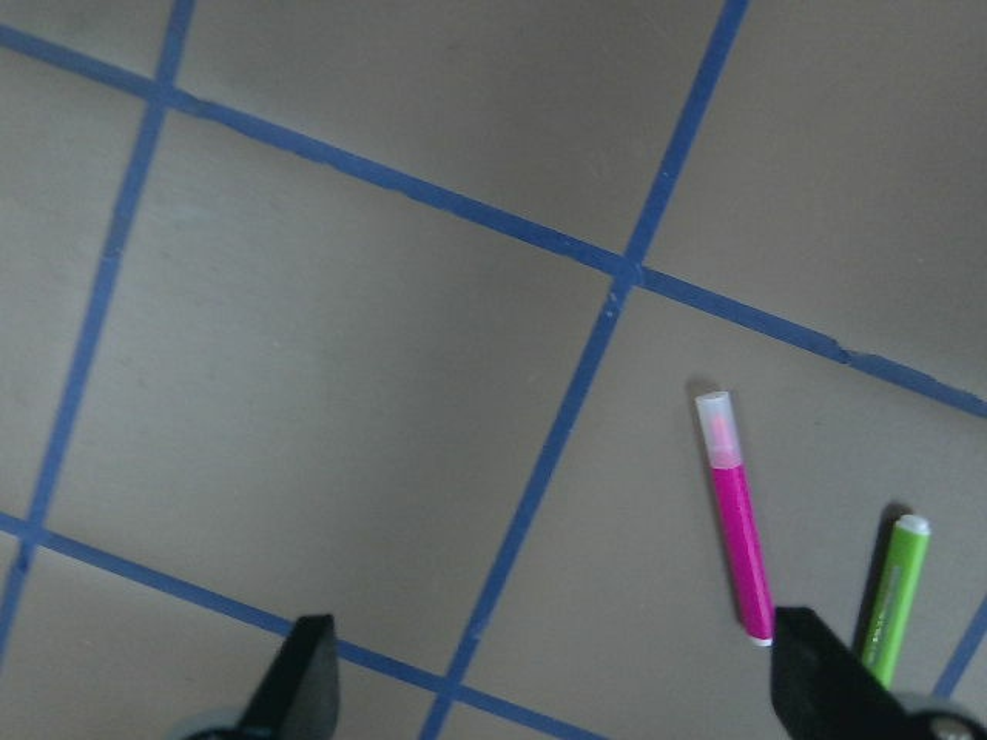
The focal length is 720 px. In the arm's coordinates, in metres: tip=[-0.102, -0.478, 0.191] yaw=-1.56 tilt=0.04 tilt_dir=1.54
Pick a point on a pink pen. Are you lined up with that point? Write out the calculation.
Pink pen: pixel (714, 407)
Going straight down, the gripper lands at: (535, 440)
Offset right in the image ~ 0.087 m
Offset up in the image ~ 0.017 m
Image right, in the arm's axes = (cos(yaw), sin(yaw)) = (cos(-1.56), sin(-1.56)) = (0.011, -1.000)
Image up, in the arm's axes = (-sin(yaw), cos(yaw)) = (1.000, 0.011)
Move = offset right * image right + offset up * image up = 0.087 * (0.011, -1.000) + 0.017 * (1.000, 0.011) = (0.018, -0.087) m
Goal = tip + move = (-0.102, -0.478) + (0.018, -0.087) = (-0.084, -0.565) m
Distance to move = sqrt(0.018**2 + (-0.087)**2) = 0.089 m
Lined up (within 0.02 m)? 0.089 >= 0.02, so no
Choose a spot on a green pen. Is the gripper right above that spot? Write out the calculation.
Green pen: pixel (910, 532)
Going straight down, the gripper lands at: (535, 440)
Offset right in the image ~ 0.181 m
Offset up in the image ~ -0.045 m
Image right, in the arm's axes = (cos(yaw), sin(yaw)) = (cos(-1.56), sin(-1.56)) = (0.011, -1.000)
Image up, in the arm's axes = (-sin(yaw), cos(yaw)) = (1.000, 0.011)
Move = offset right * image right + offset up * image up = 0.181 * (0.011, -1.000) + (-0.045) * (1.000, 0.011) = (-0.043, -0.181) m
Goal = tip + move = (-0.102, -0.478) + (-0.043, -0.181) = (-0.145, -0.659) m
Distance to move = sqrt((-0.043)**2 + (-0.181)**2) = 0.186 m
Lined up (within 0.02 m)? 0.186 >= 0.02, so no
